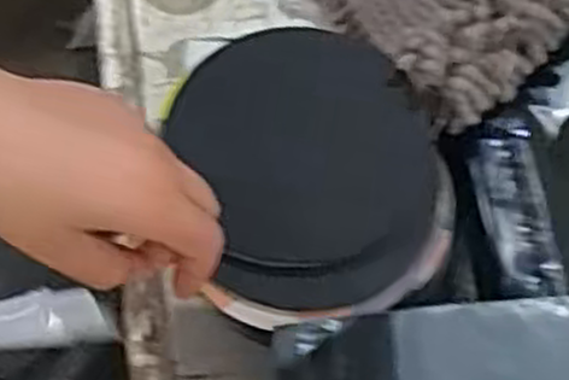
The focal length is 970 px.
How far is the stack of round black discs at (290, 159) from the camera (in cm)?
47.8
